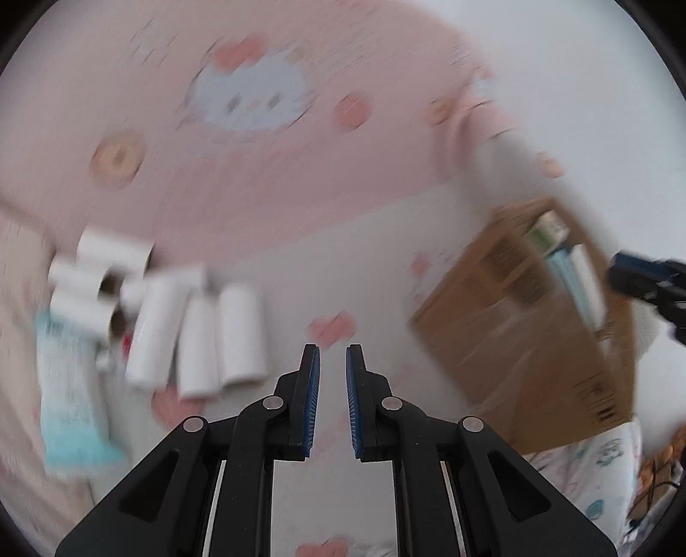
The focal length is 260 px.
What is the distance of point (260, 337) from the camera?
0.815 feet

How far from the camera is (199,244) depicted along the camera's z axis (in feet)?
0.964

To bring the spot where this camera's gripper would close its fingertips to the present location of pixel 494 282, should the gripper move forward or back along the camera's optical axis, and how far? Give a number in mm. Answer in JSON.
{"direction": "forward", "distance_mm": 48}

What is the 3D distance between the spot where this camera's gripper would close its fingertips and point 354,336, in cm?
15.2

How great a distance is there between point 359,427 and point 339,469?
17.4 centimetres

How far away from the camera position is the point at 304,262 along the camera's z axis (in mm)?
323

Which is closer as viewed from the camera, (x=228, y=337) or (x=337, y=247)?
(x=228, y=337)

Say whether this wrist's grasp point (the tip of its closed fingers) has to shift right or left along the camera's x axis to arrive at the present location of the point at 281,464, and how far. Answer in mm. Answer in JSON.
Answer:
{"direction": "left", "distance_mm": 51}

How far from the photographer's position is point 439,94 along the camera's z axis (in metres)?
0.414

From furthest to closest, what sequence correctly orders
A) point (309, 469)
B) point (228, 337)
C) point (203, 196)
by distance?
1. point (203, 196)
2. point (228, 337)
3. point (309, 469)

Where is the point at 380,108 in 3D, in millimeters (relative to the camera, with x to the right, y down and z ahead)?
(73, -322, 393)

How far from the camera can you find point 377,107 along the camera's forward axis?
38.9cm

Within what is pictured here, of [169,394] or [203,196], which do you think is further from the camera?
[203,196]

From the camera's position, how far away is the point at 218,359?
22.7cm

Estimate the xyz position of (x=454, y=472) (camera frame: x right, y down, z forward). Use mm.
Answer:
(34, 55, 58)

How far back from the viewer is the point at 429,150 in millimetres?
484

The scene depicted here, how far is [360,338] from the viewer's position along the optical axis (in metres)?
0.281

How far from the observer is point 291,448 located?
0.065 meters

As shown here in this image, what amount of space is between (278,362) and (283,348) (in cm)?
1.6

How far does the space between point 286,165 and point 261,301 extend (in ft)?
0.696

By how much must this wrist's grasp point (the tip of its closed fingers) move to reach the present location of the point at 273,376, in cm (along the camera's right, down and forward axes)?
(-6.3, 5.0, 10.2)

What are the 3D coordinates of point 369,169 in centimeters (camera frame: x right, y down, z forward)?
(5.2, -20.9, 43.6)

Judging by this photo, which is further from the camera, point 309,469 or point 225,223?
point 225,223

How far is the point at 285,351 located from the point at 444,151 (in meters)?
0.495

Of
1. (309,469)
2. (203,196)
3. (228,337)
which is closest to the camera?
(309,469)

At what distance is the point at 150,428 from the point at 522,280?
33.0cm

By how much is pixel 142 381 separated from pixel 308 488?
6.95 inches
